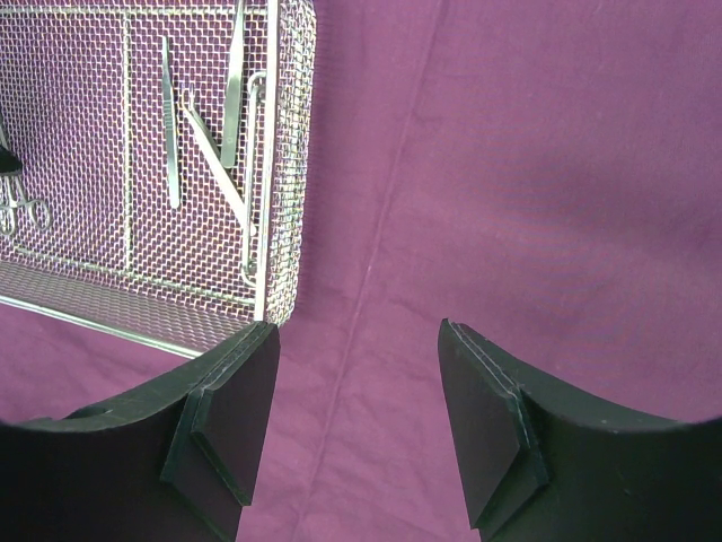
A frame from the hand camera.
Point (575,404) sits 77 mm from the camera.
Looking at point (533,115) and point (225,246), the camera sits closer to point (533,115).
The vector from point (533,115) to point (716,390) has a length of 197 mm.
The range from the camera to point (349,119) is 300 mm.
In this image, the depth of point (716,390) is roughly 261 mm.
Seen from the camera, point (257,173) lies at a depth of 326 mm.
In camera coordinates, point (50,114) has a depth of 379 mm.
